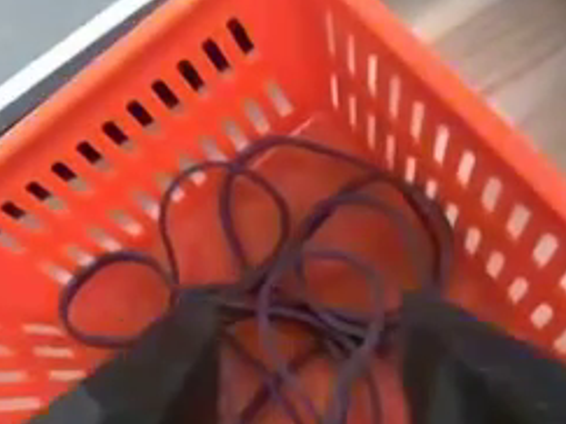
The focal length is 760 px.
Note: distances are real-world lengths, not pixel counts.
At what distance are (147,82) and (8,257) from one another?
0.051 metres

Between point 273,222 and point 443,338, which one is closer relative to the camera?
point 443,338

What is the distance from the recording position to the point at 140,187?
0.178m

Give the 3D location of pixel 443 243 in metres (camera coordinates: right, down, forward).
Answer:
(0.036, 0.007, 0.176)

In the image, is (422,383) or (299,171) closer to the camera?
(422,383)

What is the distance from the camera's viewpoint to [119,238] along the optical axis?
0.185 m

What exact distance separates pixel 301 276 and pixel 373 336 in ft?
0.071

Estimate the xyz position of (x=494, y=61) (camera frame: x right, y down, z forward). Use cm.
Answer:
(5.3, -3.8, 19.2)

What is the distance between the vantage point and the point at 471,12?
0.646ft

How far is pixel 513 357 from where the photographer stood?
3.28 inches

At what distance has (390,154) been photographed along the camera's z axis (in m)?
0.179

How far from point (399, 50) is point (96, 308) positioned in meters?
0.095

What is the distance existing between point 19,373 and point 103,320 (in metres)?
0.026

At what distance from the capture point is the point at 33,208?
16.3 cm

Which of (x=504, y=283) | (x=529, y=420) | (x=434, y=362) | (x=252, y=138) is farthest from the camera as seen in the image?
(x=252, y=138)

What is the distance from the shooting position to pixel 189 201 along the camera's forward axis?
0.188 m

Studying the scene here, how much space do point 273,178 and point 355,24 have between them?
0.182 ft

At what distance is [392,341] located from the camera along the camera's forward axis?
0.574 ft

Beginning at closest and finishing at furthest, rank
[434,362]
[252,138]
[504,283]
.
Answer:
1. [434,362]
2. [504,283]
3. [252,138]

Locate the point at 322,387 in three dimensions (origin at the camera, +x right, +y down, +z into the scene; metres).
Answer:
(0.009, 0.040, 0.175)

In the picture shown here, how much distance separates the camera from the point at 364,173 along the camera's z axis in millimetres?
184

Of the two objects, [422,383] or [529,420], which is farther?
[422,383]

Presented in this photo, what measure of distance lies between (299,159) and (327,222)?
0.058ft
